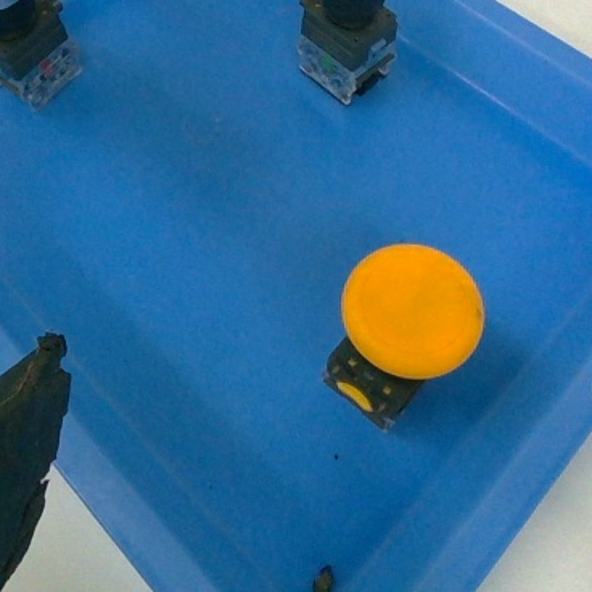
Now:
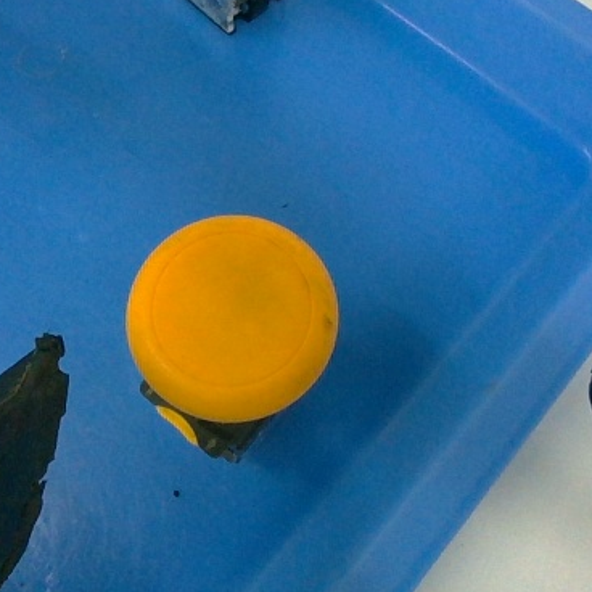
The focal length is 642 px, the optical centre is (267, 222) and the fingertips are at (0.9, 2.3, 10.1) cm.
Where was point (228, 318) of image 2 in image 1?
[413, 311]
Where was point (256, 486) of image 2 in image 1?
[396, 453]
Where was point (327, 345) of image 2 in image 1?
[479, 329]
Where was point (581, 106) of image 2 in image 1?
out of view
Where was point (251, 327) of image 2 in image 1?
[429, 316]
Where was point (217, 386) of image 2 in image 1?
[410, 354]
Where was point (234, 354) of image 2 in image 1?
[419, 334]
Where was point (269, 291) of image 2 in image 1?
[438, 293]
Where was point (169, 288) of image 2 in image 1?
[372, 291]
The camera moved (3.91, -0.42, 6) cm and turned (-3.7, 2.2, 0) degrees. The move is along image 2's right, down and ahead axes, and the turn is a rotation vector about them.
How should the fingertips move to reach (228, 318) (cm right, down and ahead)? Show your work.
Same point in image 1: (413, 311)
Lens distortion: small
Without the rotation = (413, 311) rotated by (3.7, -2.2, 0) degrees = (386, 269)
Shift in x = 386 − 228 = 158 px
Pixels from centre = 386 − 267 = 119 px
Depth = (focal length × move right − pixels from centre × move ahead) / shift = (642 × 3.91 − 119 × 6) / 158 = (2510.22 − 714) / 158 = 1796.22 / 158 = 11.4 cm
Right of the camera = (x − centre x) × depth / focal length = (228 − 267) × 11.4 / 642 = -0.7 cm
Down from the camera = (y − centre y) × depth / focal length = (318 − 222) × 11.4 / 642 = 1.7 cm
Offset = (right, down, depth) − fingertips = (-0.7, 1.7, 11.4) − (0.9, 2.3, 10.1) = (-1.6, -0.6, 1.3) cm
Would closing now pinch that exact spot? maybe
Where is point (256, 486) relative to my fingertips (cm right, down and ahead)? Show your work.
Same point in image 1: (396, 453)
Lens distortion: small
Without the rotation = (396, 453) rotated by (3.7, -2.2, 0) degrees = (368, 406)
Shift in x = 368 − 256 = 112 px
Pixels from centre = 368 − 267 = 101 px
Depth = (focal length × move right − pixels from centre × move ahead) / shift = (642 × 3.91 − 101 × 6) / 112 = (2510.22 − 606) / 112 = 1904.22 / 112 = 17.0 cm
Right of the camera = (x − centre x) × depth / focal length = (256 − 267) × 17.0 / 642 = -0.3 cm
Down from the camera = (y − centre y) × depth / focal length = (486 − 222) × 17.0 / 642 = 7.0 cm
Offset = (right, down, depth) − fingertips = (-0.3, 7.0, 17.0) − (0.9, 2.3, 10.1) = (-1.2, 4.7, 6.9) cm
Would closing now pinch that exact spot? no
